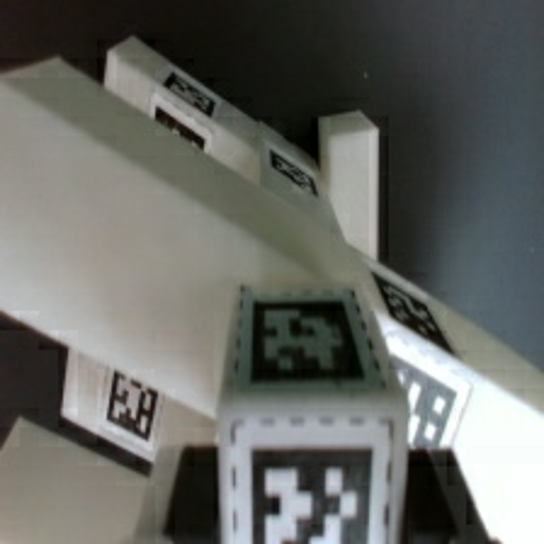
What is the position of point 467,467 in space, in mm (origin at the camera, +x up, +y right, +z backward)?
(-33, 56, -112)

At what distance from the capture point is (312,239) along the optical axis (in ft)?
0.377

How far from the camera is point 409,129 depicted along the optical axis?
7.54 inches

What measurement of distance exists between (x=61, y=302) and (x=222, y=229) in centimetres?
4.1

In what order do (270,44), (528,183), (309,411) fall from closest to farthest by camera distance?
(309,411)
(270,44)
(528,183)

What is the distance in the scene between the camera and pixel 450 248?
20.6 centimetres

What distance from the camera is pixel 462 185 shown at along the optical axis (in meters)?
0.199

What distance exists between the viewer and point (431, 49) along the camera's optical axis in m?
0.185

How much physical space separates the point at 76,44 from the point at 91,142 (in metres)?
0.105

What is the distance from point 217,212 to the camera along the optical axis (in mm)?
96

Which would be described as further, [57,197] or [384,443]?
[57,197]

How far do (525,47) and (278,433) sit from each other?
0.189 m

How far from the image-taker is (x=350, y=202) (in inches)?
6.50

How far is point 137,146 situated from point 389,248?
0.143m

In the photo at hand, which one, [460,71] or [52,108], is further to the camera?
[460,71]

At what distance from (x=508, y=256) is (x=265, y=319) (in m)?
0.183

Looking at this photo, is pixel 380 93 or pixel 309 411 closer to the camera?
pixel 309 411

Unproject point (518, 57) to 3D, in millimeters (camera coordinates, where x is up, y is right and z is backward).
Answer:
(58, 119, -188)

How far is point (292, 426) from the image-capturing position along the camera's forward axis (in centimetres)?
6.3

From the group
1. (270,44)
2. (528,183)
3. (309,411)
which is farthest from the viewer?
(528,183)

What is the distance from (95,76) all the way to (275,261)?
125mm

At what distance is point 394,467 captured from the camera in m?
0.065

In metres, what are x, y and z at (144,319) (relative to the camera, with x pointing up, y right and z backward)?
(-0.007, -0.034, -0.098)
